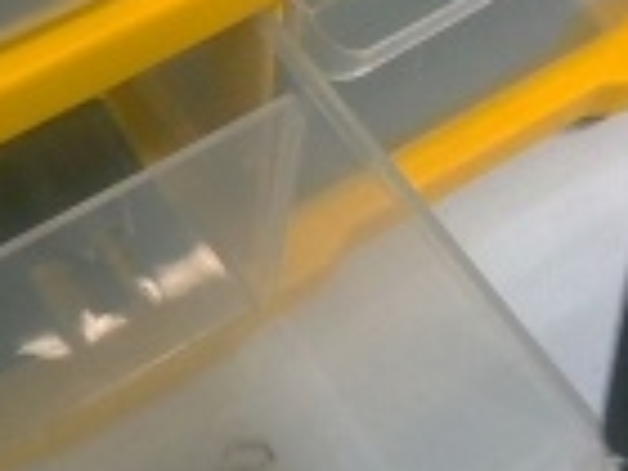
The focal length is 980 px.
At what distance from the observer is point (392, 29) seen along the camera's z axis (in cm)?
15.6

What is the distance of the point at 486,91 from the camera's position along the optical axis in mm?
235

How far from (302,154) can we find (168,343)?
0.215 ft

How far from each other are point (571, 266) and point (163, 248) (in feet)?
0.405

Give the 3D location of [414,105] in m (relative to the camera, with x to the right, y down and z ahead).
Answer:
(0.021, -0.028, 0.216)

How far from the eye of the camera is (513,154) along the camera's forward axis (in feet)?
0.830

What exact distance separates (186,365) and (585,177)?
0.117 meters

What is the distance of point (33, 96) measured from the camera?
12.3cm

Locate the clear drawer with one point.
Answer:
(293,468)

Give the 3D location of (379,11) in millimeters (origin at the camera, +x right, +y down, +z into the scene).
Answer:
(9, -34, 153)

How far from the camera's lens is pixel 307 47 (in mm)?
148

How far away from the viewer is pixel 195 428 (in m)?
0.221

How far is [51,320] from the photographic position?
16.3 centimetres

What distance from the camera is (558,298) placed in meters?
0.245
